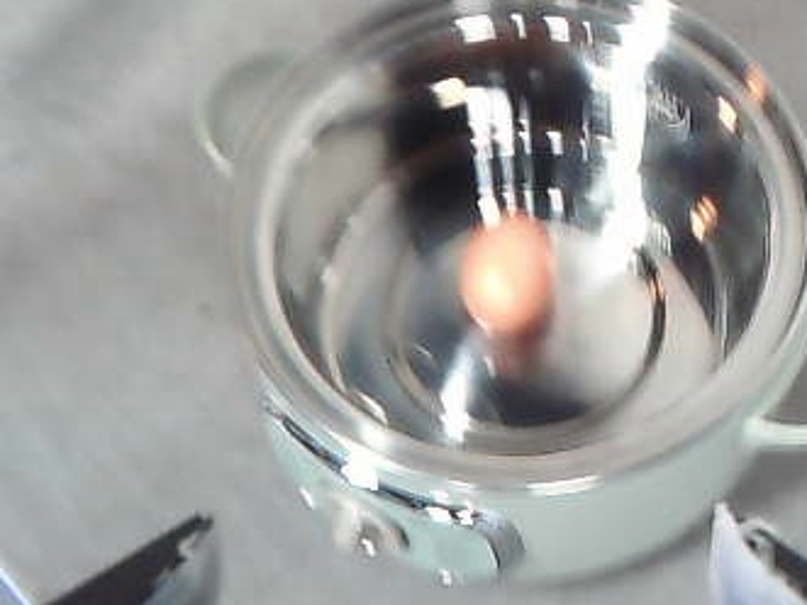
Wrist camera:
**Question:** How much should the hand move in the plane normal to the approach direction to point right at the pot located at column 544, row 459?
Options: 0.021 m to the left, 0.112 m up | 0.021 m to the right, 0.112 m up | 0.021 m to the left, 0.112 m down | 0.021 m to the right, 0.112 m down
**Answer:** 0.021 m to the right, 0.112 m down

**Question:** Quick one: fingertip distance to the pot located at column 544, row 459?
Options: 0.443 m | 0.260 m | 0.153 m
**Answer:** 0.260 m

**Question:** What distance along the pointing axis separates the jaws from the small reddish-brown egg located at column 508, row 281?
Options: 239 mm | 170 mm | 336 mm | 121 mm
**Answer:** 336 mm

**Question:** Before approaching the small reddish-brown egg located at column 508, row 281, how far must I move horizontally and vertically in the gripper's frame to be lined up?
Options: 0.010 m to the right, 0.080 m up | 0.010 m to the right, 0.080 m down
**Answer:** 0.010 m to the right, 0.080 m down

